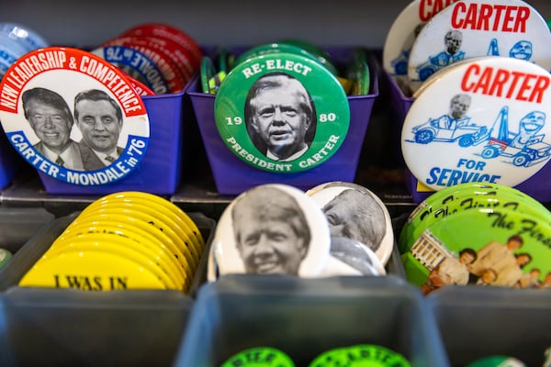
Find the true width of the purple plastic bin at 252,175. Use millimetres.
72 mm

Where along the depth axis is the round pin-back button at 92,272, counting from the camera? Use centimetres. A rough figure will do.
33 cm

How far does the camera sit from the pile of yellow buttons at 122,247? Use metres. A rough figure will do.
0.33 m

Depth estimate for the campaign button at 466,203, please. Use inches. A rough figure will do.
14 in

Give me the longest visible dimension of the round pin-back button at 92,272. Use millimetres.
53 mm

